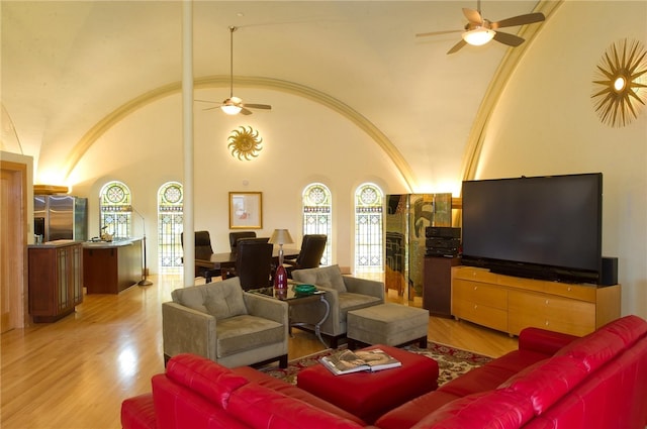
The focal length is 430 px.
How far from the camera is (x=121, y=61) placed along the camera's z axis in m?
7.04

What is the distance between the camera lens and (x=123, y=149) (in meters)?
9.21

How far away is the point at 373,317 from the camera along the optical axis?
4.39 m

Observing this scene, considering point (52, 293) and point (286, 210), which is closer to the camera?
point (52, 293)

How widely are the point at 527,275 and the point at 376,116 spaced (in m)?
4.79

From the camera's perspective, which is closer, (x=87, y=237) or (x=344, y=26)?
(x=344, y=26)

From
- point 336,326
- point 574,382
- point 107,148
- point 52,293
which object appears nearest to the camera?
point 574,382

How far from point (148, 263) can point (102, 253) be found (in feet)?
6.61

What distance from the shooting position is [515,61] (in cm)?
610

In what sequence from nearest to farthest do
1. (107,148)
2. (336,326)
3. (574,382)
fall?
(574,382) → (336,326) → (107,148)

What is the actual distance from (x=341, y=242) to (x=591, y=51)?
237 inches

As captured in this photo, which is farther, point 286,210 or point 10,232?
point 286,210

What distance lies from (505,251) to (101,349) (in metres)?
4.75

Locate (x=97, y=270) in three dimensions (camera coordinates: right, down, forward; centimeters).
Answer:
(-388, 96, 735)

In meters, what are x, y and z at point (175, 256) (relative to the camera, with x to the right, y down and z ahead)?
(-3.33, 0.95, 9.62)

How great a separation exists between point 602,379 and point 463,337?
3.19 metres

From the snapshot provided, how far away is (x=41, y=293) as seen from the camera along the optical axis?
5422 millimetres

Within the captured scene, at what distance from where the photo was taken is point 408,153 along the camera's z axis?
870cm

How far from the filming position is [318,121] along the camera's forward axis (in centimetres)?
948

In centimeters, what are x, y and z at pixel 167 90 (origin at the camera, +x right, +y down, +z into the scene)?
(-331, -263, 905)

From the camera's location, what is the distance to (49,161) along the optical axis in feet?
27.6

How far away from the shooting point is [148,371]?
395 centimetres

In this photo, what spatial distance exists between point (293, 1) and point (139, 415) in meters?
4.97
